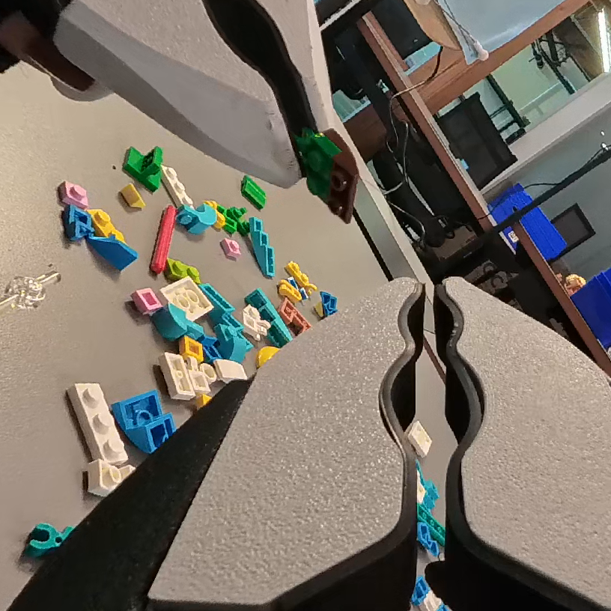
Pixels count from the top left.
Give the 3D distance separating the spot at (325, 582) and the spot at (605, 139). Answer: 172.1 inches
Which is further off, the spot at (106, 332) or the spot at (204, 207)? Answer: The spot at (204, 207)
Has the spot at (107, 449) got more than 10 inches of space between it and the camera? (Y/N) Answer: N
